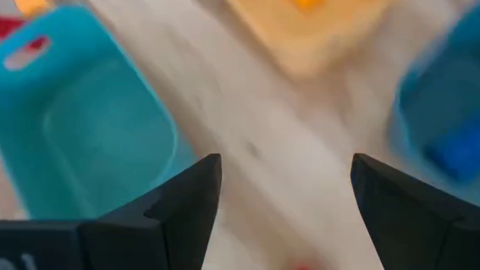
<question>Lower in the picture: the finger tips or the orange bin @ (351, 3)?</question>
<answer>the finger tips</answer>
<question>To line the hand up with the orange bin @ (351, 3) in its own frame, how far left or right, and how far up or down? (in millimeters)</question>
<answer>right by 87, up by 67</answer>
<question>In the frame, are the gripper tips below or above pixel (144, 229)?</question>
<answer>above</answer>
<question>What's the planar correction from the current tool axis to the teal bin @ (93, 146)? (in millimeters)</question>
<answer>left by 190, down by 74</answer>
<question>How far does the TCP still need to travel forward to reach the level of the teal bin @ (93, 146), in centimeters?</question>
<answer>16.4</answer>
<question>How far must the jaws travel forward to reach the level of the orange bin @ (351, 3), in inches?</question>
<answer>8.9</answer>
